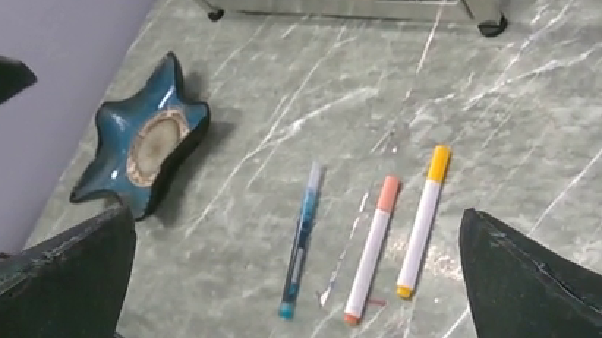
How far must the fingertips go to be at the translucent blue pen at [308, 208]? A rough figure will do.
Answer: Distance is 37 cm.
Estimate the left/right move needed to align the gripper with the white orange-capped pen at [388, 189]. A rough figure will do.
Answer: Something like 6 cm to the right.
What's the remaining forward stroke to the white orange-capped pen at [388, 189]? A rough figure will do.
Answer: Close to 20 cm.
